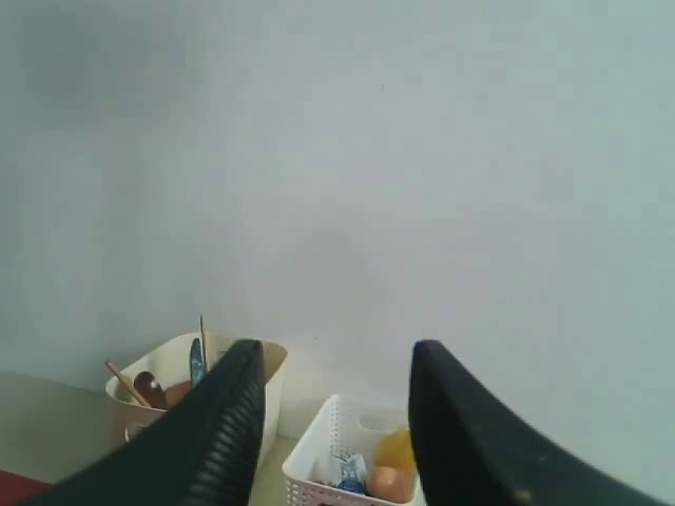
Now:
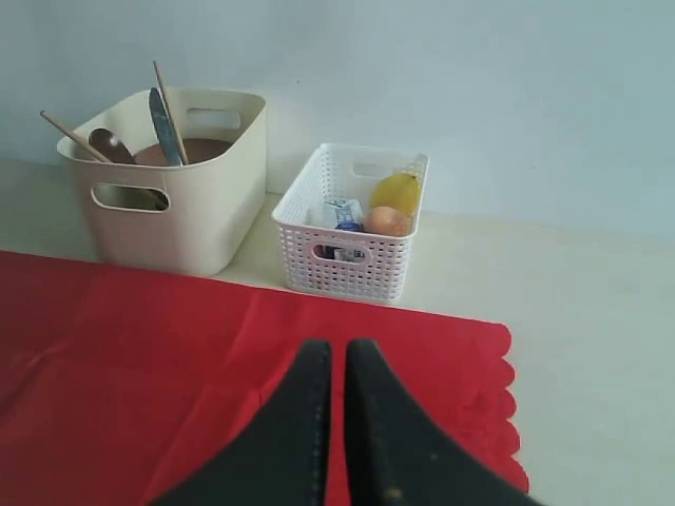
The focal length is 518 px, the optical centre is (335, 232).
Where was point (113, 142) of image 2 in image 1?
[153, 385]
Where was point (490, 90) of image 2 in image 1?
[483, 363]
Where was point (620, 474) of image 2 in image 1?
out of view
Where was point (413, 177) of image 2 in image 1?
hidden
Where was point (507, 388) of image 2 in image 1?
out of view
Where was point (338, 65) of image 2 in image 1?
[352, 328]
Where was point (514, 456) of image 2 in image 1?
out of view
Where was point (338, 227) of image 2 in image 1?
[341, 484]
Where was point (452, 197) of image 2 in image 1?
hidden
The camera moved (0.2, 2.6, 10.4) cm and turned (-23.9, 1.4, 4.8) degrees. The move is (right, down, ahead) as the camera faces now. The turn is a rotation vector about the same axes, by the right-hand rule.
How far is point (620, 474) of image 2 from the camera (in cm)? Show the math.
Same point in image 1: out of view, so can't triangulate
Estimated depth ≈ 38.4 cm
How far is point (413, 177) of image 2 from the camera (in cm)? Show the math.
Same point in image 1: hidden, so can't triangulate
Estimated depth ≈ 65.2 cm
